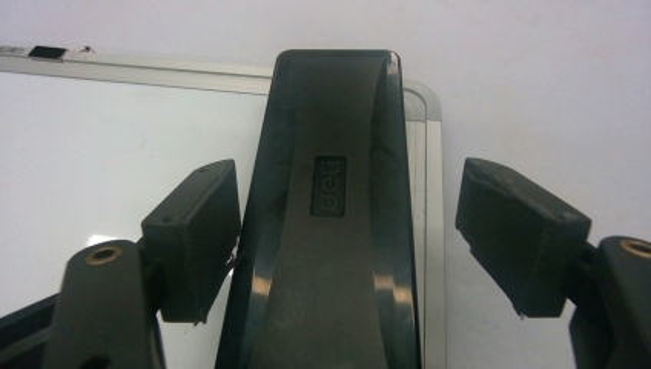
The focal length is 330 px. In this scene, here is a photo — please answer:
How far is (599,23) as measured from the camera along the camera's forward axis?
0.20 m

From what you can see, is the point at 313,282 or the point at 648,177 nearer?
the point at 313,282

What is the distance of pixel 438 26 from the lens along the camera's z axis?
20.3 centimetres

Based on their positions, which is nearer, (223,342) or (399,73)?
(223,342)

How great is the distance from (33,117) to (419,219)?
0.614ft

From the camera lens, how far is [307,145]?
112mm

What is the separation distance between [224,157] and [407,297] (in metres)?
0.10

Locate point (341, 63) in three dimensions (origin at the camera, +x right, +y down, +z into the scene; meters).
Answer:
(0.007, -0.047, 0.132)

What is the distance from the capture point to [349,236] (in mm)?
96

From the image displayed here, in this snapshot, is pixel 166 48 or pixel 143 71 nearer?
pixel 143 71

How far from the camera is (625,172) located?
0.15m

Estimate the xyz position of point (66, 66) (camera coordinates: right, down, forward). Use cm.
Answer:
(-13.6, -6.2, 17.5)

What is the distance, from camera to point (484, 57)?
18.8cm

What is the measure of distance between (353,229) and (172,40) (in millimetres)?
174

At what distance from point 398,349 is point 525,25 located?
0.21 m

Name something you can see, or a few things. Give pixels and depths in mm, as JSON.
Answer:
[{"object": "black whiteboard eraser", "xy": [330, 231], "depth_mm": 97}]

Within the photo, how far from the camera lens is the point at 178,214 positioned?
0.228 feet

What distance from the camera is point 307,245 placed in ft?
0.31
